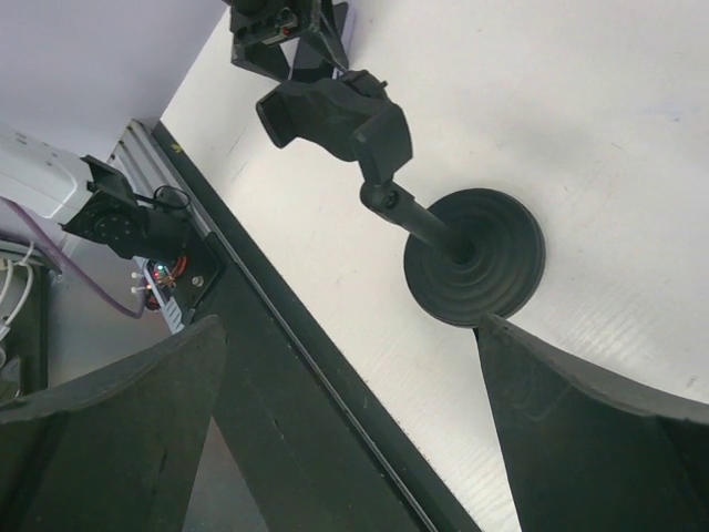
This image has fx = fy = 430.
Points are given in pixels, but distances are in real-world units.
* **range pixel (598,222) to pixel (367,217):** 7.8 inches.
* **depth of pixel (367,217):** 16.5 inches.
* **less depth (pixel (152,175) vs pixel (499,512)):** Pixel (499,512).
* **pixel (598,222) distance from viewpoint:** 11.9 inches.
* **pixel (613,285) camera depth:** 11.4 inches.
